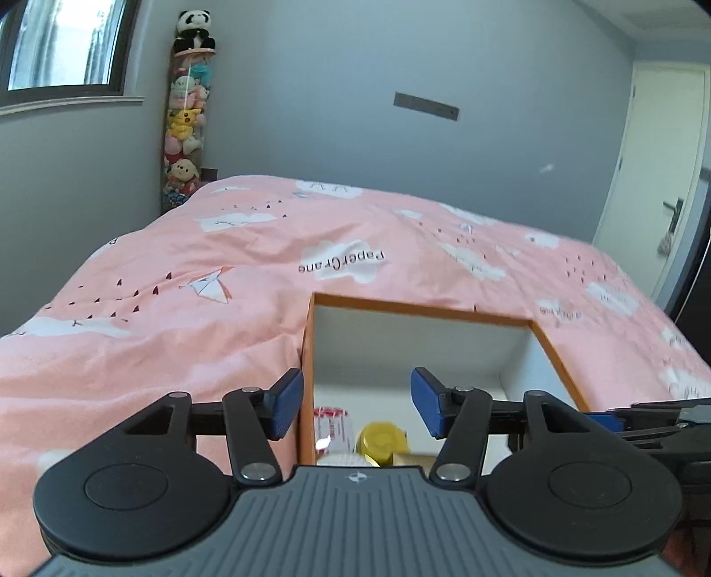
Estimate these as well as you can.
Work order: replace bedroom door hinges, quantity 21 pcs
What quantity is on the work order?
21 pcs
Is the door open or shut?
The door looks shut.
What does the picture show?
A black gripper with blue-padded fingers is in front of an open white box holding a few items, on a bed with a pink printed cover in a grey-walled room.
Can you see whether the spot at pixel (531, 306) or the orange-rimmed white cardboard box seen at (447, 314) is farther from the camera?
the spot at pixel (531, 306)
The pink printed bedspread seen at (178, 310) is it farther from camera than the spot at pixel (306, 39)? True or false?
false
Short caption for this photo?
Robot gripper at a bed
